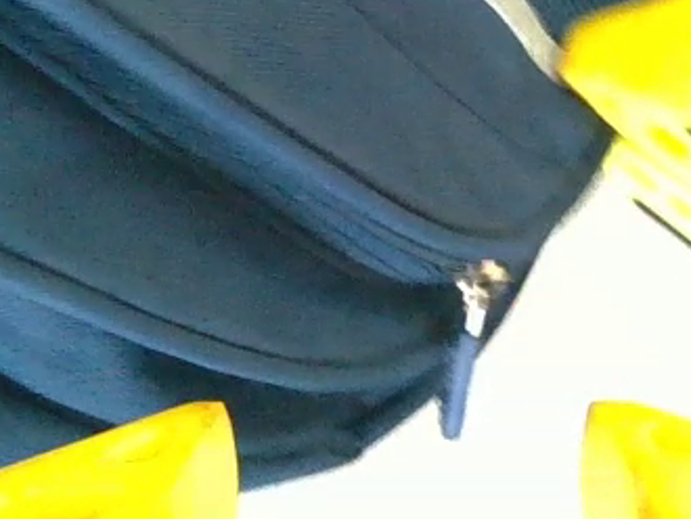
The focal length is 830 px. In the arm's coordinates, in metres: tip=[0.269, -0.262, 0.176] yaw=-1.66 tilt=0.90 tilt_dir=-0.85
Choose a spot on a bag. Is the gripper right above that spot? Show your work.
Bag: at (145, 99)
Going straight down, the gripper lands at: (152, 384)
Error right in the picture ~ -0.013 m
Error up in the picture ~ 0.046 m
Picture right, in the arm's axes = (cos(yaw), sin(yaw)) = (cos(-1.66), sin(-1.66)) = (-0.089, -0.996)
Picture up, in the arm's axes = (-sin(yaw), cos(yaw)) = (0.996, -0.089)
Move = error right * picture right + error up * picture up = -0.013 * (-0.089, -0.996) + 0.046 * (0.996, -0.089) = (0.047, 0.009) m
New position = tip + move = (0.269, -0.262) + (0.047, 0.009) = (0.316, -0.253) m
Length of the move = sqrt(0.047**2 + 0.009**2) = 0.048 m
Lined up (within 0.02 m)? 0.048 >= 0.02, so no
